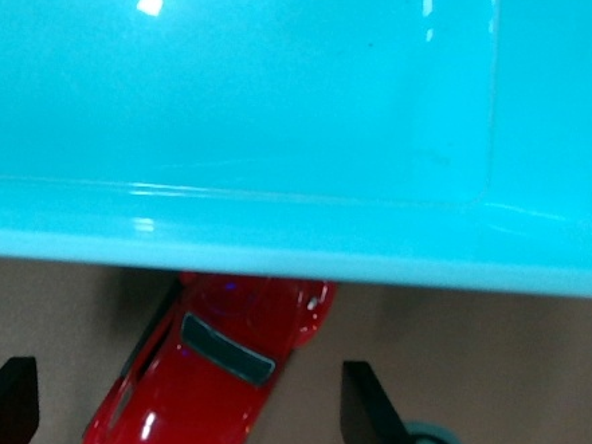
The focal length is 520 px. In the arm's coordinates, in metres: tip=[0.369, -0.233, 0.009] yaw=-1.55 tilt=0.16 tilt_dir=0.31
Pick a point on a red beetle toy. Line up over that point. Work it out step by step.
Red beetle toy: at (206, 396)
Spot straight below the gripper: (194, 372)
Error right in the picture ≈ 0.004 m
Error up in the picture ≈ -0.007 m
Picture right, in the arm's axes = (cos(yaw), sin(yaw)) = (cos(-1.55), sin(-1.55)) = (0.021, -1.000)
Picture up, in the arm's axes = (-sin(yaw), cos(yaw)) = (1.000, 0.021)
Move = error right * picture right + error up * picture up = 0.004 * (0.021, -1.000) + (-0.007) * (1.000, 0.021) = (-0.007, -0.004) m
New position = tip + move = (0.369, -0.233) + (-0.007, -0.004) = (0.362, -0.237) m
Length of the move = sqrt((-0.007)^2 + (-0.004)^2) = 0.008 m
Already lined up (within 0.02 m)? 0.008 < 0.02, so yes
